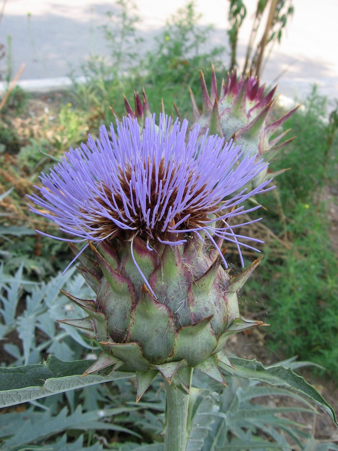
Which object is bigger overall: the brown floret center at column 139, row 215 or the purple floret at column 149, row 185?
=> purple floret
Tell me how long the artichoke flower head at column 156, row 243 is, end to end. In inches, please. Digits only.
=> 4.7
